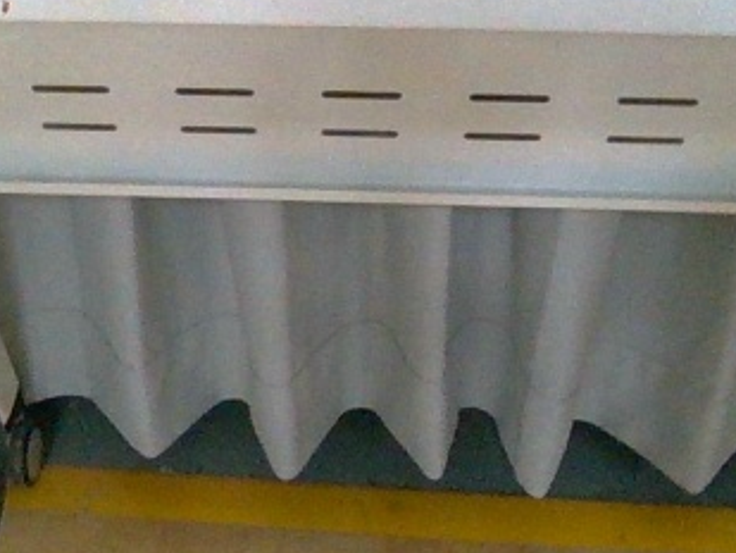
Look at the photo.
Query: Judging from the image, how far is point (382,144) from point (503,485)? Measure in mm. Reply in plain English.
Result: I get 430mm.
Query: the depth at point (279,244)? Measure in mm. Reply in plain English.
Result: Roughly 666mm from the viewpoint.
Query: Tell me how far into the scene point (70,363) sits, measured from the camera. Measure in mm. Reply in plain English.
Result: 780mm.
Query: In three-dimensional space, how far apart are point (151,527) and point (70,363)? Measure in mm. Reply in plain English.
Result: My estimate is 172mm.
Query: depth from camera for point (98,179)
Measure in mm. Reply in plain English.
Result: 602mm.
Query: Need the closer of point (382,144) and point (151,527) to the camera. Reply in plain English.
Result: Point (382,144), I think.
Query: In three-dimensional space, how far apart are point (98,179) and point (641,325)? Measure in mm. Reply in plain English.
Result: Approximately 435mm.
